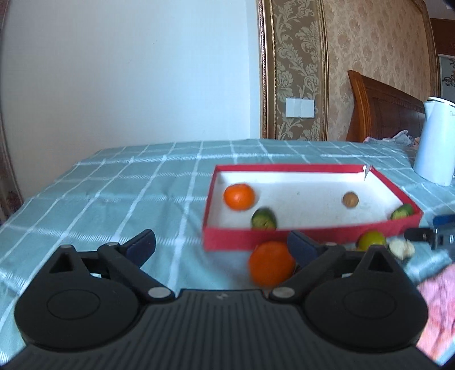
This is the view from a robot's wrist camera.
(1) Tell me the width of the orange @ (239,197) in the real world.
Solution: About 44 mm, judging by the image.
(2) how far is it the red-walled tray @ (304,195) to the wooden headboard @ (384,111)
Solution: The distance is about 1280 mm.
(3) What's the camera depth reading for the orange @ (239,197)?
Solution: The orange @ (239,197) sits about 281 mm away.
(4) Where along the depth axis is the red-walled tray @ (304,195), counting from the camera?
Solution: It's 329 mm away.
